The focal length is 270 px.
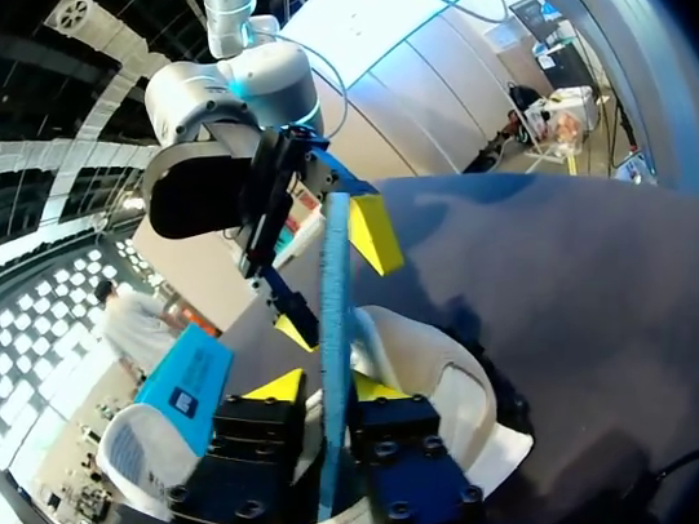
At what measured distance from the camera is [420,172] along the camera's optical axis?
2.045 metres

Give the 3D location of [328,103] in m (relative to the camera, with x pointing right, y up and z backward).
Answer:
(-0.132, 1.167, -1.771)

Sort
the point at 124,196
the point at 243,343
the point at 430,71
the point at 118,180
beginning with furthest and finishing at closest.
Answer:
the point at 124,196, the point at 118,180, the point at 430,71, the point at 243,343

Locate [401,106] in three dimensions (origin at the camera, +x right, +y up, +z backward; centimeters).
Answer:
(41.3, 118.2, -181.9)

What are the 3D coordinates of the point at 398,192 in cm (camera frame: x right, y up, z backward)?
(11.3, 15.7, -60.4)

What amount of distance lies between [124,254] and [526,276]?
7.823 meters

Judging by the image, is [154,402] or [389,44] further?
[389,44]

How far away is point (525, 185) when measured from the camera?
0.891 feet

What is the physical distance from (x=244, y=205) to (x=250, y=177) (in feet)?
0.074

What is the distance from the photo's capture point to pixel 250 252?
0.650 ft

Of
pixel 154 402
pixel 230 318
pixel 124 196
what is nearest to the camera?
pixel 154 402

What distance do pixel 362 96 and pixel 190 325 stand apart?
188.4cm

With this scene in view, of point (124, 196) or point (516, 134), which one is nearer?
point (516, 134)

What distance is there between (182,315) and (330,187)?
435.3 centimetres

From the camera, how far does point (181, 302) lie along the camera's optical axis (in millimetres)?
3616

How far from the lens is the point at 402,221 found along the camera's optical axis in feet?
1.546

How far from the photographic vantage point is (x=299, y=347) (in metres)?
0.410

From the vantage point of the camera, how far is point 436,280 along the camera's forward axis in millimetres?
286

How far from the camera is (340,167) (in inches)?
5.72

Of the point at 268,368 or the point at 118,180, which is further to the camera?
the point at 118,180

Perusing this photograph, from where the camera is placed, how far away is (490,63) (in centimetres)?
178.4

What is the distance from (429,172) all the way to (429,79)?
2.702ft

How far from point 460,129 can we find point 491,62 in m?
0.849
